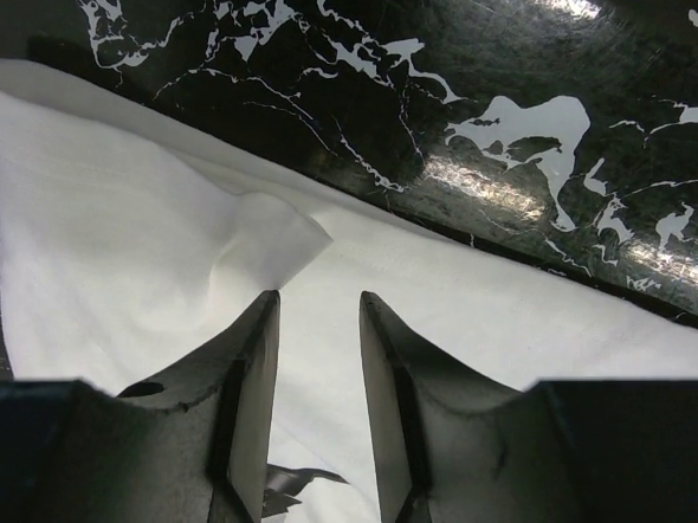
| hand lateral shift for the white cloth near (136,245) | left 0.062 m |
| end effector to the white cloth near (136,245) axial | 0.020 m |
